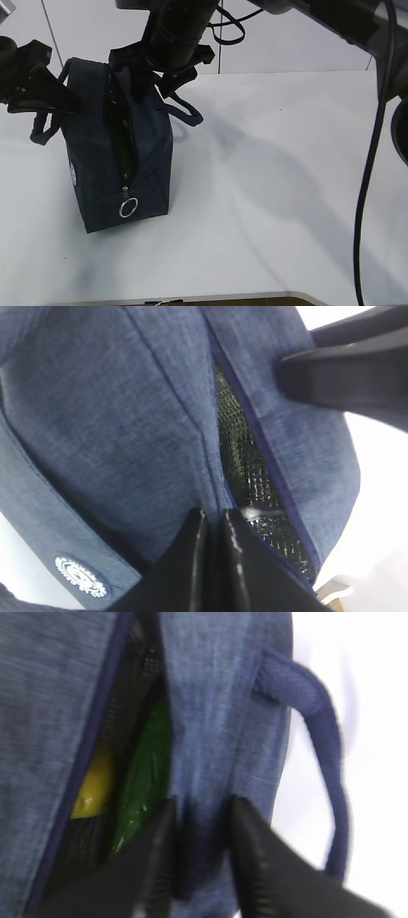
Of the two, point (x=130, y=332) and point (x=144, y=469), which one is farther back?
point (x=144, y=469)
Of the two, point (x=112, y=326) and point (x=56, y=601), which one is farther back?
point (x=56, y=601)
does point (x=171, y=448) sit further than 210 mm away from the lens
no
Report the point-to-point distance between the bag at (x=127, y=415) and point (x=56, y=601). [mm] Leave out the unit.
171
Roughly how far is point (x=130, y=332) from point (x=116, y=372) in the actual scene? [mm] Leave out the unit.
14
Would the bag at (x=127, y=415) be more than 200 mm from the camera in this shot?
no
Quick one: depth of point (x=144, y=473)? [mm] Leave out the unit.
121
